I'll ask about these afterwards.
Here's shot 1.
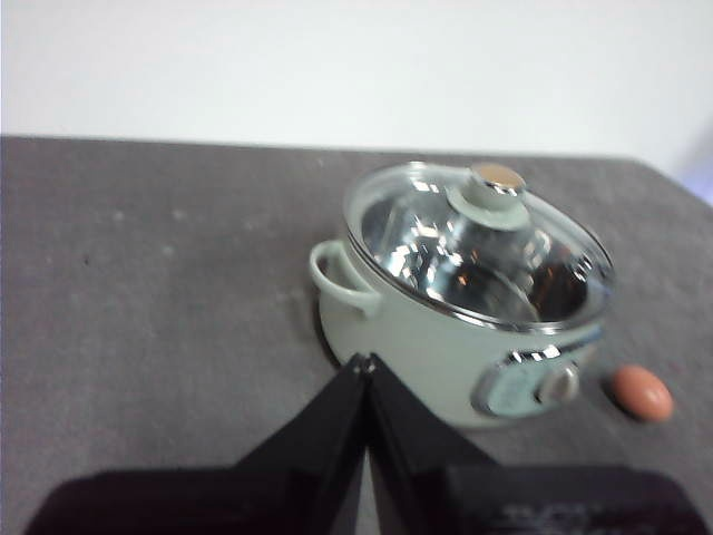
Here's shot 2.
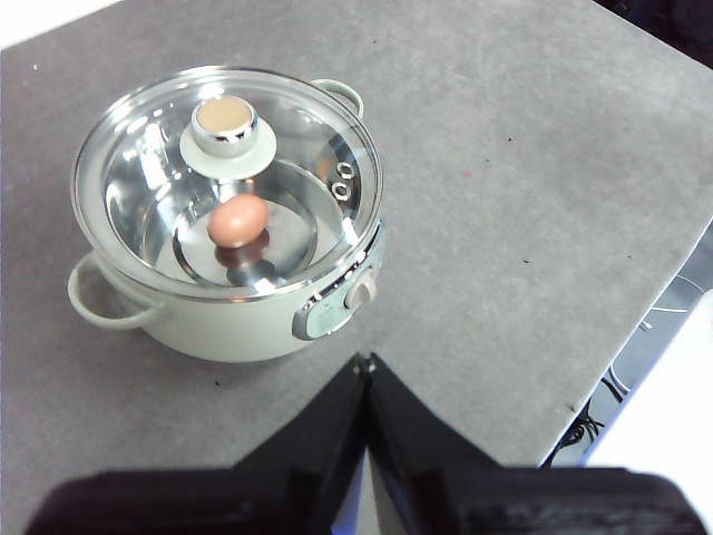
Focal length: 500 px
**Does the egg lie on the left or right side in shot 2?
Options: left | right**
left

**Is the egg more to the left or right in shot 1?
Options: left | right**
right

